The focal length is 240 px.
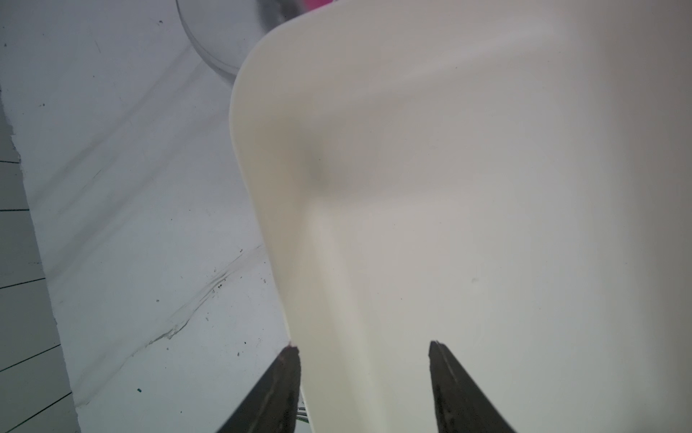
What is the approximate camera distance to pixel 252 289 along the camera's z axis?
0.225m

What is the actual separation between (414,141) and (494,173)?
0.064 m

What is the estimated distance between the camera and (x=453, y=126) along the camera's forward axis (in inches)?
7.26

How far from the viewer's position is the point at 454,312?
7.83 inches

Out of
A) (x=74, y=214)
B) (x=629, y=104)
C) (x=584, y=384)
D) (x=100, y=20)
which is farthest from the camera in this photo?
(x=74, y=214)

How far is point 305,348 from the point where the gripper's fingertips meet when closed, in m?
0.093

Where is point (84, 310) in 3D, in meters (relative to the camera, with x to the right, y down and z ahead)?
(-0.286, 0.091, 0.253)

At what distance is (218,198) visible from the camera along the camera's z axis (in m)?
0.221

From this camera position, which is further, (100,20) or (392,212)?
(100,20)

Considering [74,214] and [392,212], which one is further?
[74,214]

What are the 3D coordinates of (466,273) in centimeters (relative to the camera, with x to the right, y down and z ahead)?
(8.7, 4.2, 19.4)

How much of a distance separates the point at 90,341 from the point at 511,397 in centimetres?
41.4

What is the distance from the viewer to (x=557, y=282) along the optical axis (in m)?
0.186

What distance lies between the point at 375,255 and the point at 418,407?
5.17 inches

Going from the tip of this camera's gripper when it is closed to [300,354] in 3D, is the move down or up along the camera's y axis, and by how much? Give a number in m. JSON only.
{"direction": "down", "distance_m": 0.038}

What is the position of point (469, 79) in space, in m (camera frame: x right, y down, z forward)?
(0.083, -0.095, 0.179)

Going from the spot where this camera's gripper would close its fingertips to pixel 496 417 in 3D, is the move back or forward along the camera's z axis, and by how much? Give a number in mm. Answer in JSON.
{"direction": "back", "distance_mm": 35}

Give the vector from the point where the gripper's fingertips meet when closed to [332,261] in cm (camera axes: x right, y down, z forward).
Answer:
(-2.2, -1.4, 11.4)

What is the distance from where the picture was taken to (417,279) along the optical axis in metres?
0.200

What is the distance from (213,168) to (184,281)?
10.8 cm

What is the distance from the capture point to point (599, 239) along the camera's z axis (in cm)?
18.0

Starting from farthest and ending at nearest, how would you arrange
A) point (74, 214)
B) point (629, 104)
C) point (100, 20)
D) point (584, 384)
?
point (74, 214) > point (100, 20) > point (584, 384) > point (629, 104)

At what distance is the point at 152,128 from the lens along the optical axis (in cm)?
22.4

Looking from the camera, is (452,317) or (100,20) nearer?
(452,317)

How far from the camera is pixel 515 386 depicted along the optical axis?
19.9cm

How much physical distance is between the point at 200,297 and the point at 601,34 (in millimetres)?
376

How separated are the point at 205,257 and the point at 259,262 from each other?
54 millimetres
